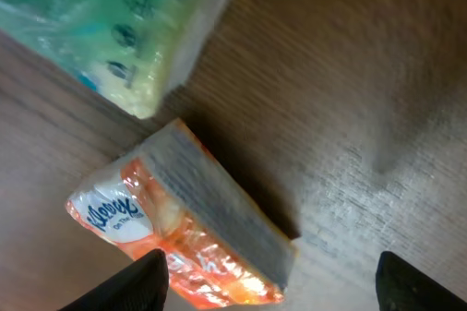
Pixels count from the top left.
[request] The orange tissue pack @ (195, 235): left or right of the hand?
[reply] left
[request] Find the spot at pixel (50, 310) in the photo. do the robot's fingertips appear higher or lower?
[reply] higher
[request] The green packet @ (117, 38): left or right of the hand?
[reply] left
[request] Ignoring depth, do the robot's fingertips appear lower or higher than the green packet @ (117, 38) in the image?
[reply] lower
